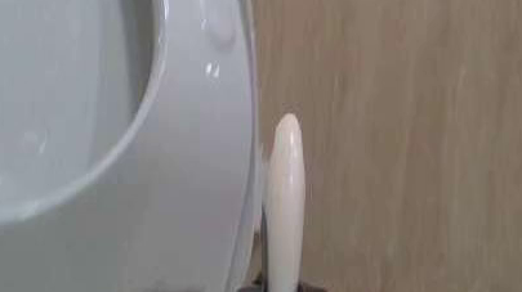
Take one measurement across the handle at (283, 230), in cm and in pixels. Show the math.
True size ≈ 1.8 cm
Opposite edges: (267, 230), (303, 230)
Size in pixels = 303 - 267 = 36 px
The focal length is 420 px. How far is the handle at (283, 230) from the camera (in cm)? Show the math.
Distance from the camera = focal length × true size / size in pixels = 420 × 1.8 / 36 = 21.0 cm
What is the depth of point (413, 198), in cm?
51.5
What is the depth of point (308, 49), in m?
0.653
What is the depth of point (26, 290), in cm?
22.6
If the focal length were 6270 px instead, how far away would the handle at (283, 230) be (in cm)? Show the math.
Distance from the camera = focal length × true size / size in pixels = 6270 × 1.8 / 36 = 313.5 cm
